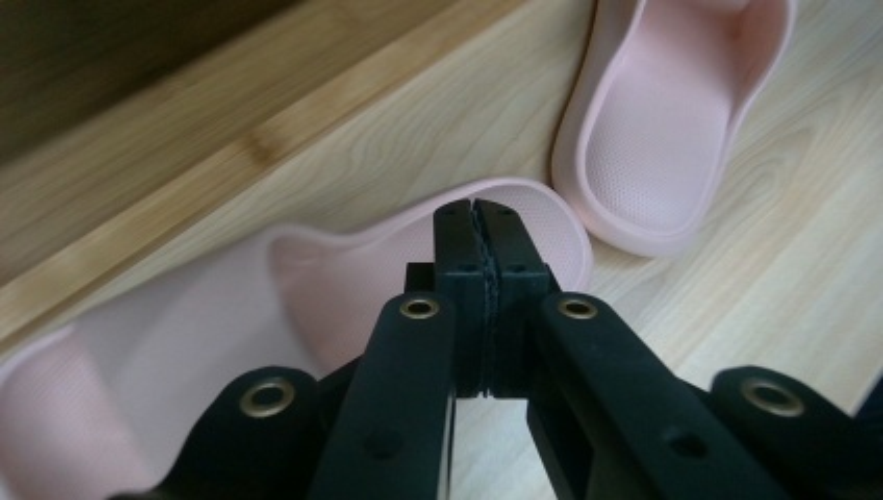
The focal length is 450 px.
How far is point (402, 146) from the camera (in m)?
0.249
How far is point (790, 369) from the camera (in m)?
0.245
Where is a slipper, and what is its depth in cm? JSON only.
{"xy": [682, 57], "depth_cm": 25.9}
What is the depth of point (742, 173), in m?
0.278
